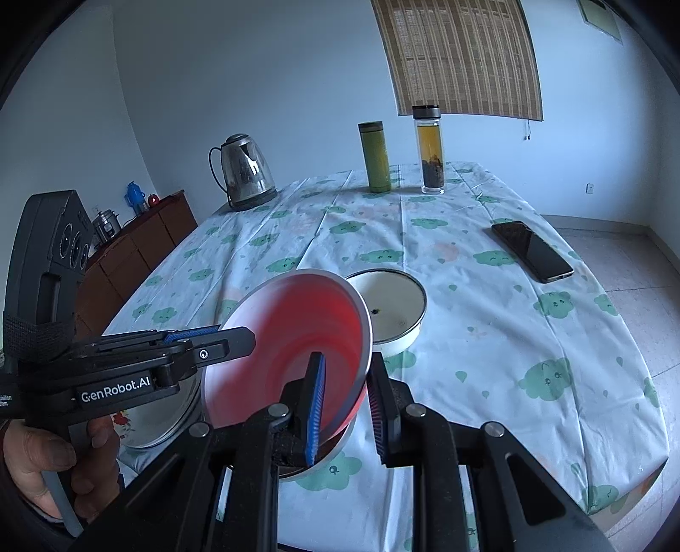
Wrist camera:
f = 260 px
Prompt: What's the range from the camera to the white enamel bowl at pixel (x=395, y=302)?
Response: The camera is 29.7 cm from the white enamel bowl at pixel (x=395, y=302).

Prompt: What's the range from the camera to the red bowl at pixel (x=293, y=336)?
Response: The camera is 17.9 cm from the red bowl at pixel (x=293, y=336).

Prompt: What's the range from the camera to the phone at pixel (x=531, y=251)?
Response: The camera is 32.7 cm from the phone at pixel (x=531, y=251).

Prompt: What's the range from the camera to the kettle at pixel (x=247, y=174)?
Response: The camera is 72.3 cm from the kettle at pixel (x=247, y=174).

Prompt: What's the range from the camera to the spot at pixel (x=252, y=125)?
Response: The camera is 170.1 cm from the spot at pixel (x=252, y=125).

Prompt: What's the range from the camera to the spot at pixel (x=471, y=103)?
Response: The camera is 134.0 cm from the spot at pixel (x=471, y=103).

